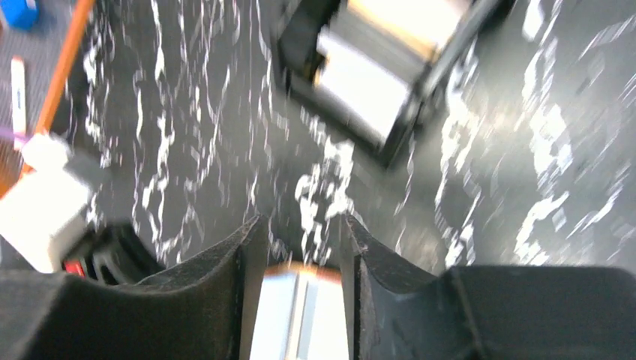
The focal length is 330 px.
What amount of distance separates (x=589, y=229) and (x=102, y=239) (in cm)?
34.4

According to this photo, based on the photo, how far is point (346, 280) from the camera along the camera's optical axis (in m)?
0.113

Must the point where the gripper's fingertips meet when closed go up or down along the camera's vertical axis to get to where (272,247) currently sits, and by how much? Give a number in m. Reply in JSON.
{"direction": "down", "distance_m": 0.048}

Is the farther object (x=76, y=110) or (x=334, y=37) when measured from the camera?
(x=76, y=110)

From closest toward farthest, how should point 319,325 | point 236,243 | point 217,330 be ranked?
point 217,330 < point 236,243 < point 319,325

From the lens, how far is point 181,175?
375 mm

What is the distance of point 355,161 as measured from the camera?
29.3 centimetres

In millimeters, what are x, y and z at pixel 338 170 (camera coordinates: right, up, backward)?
(18, 12, -300)

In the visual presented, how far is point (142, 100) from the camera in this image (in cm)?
39.1

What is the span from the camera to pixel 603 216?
226 millimetres

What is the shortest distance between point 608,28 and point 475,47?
0.081 meters

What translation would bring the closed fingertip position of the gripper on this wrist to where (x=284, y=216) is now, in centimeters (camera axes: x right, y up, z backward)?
(-2.6, -1.5, -17.6)

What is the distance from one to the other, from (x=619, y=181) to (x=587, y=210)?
0.027m

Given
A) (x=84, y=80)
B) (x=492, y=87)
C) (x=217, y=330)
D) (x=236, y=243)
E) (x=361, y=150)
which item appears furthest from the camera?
(x=84, y=80)

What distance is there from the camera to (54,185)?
7.33 inches

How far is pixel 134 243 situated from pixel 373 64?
227mm

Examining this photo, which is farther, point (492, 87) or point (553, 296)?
point (492, 87)

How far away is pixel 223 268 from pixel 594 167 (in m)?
0.263

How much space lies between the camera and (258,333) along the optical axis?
34.4cm

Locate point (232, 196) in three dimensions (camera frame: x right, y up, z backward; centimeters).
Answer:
(-9.2, -1.4, -34.8)

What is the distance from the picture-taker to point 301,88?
271mm

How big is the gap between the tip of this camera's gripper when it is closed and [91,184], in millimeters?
137

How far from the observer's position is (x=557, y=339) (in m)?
0.029

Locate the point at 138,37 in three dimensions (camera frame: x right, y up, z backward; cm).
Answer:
(-21.6, 17.5, -38.6)

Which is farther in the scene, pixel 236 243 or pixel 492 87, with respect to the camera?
pixel 492 87

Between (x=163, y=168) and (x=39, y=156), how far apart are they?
0.182m

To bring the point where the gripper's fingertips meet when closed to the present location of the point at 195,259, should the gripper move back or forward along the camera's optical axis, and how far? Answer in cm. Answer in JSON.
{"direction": "back", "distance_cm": 5.7}
